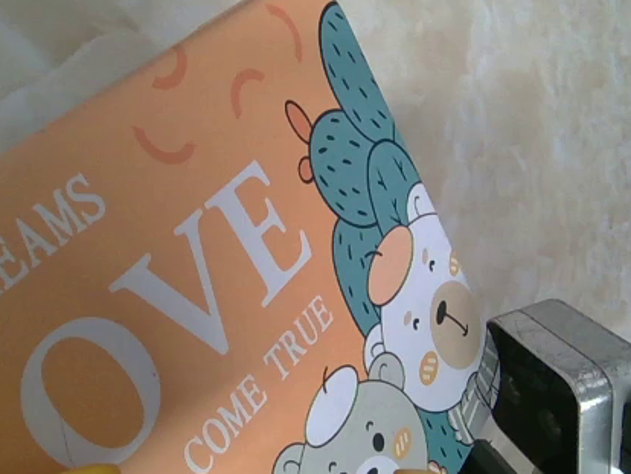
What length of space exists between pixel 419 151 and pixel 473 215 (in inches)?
2.07

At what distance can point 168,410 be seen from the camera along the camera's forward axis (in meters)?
0.098

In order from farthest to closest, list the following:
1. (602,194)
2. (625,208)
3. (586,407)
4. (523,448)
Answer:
(625,208)
(602,194)
(523,448)
(586,407)

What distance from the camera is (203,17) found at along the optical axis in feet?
0.666

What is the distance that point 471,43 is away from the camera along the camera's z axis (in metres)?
0.326

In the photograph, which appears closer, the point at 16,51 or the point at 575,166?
the point at 16,51

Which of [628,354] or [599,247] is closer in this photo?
[628,354]

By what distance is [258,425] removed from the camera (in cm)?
11.2

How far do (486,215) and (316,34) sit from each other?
0.216 meters

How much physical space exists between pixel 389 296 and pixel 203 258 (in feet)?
0.177

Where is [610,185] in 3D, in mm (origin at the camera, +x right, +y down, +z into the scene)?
(208, -36, 453)

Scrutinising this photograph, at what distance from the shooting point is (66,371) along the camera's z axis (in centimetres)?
8.6

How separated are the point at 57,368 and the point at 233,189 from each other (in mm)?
45

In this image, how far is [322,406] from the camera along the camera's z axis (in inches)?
4.88

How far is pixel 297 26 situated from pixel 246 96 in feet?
0.075

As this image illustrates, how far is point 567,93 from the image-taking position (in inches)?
16.11

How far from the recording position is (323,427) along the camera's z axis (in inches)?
4.88

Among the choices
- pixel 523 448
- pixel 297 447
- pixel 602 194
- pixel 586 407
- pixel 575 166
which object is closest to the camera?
pixel 297 447

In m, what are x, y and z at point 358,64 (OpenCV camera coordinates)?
(0.010, -0.039, 0.143)

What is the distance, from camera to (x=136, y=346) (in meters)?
0.095

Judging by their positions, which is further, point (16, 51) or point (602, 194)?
point (602, 194)

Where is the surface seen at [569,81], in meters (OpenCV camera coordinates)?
(0.162, -0.099, 0.412)

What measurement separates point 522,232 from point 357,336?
0.245m
